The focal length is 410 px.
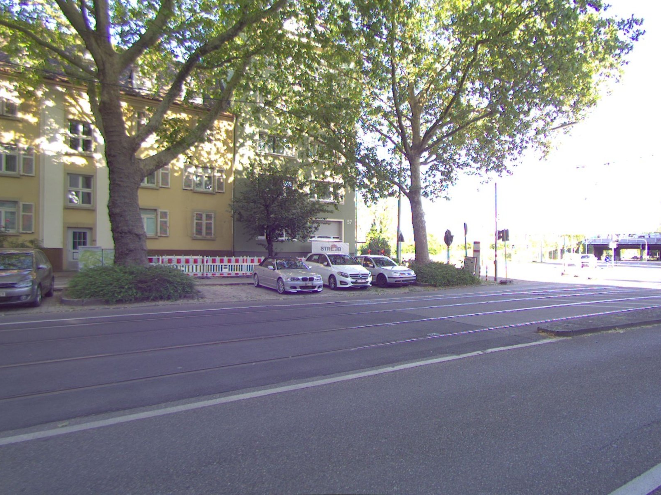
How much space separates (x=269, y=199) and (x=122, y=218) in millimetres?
11774

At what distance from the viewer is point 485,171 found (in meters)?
29.1

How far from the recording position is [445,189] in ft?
82.9

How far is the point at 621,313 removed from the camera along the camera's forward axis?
8.70 metres

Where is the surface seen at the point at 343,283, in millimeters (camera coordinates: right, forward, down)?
(549, 17045, 1436)

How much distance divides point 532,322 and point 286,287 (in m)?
9.29

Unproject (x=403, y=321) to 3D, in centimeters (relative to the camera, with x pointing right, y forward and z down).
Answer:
(148, 818, 144)

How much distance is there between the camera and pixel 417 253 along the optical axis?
2172 centimetres

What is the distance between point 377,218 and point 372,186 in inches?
1796

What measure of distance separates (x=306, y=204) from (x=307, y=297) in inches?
700

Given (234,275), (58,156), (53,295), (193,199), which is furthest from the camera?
(193,199)

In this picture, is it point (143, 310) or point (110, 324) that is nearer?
point (110, 324)

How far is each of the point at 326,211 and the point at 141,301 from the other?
66.0 feet

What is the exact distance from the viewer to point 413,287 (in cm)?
1800

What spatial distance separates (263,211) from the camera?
83.1 feet

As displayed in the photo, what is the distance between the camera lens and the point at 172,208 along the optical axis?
85.5 ft

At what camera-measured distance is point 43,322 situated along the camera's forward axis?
26.3 ft

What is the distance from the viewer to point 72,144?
94.2 feet

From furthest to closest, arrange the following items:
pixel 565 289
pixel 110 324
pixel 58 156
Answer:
pixel 58 156
pixel 565 289
pixel 110 324

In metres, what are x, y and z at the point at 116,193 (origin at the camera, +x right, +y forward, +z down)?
(-7.13, 13.88, -1.75)

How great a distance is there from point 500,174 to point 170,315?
23133 mm

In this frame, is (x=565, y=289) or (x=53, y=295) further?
(x=565, y=289)

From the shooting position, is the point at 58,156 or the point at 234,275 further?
the point at 58,156
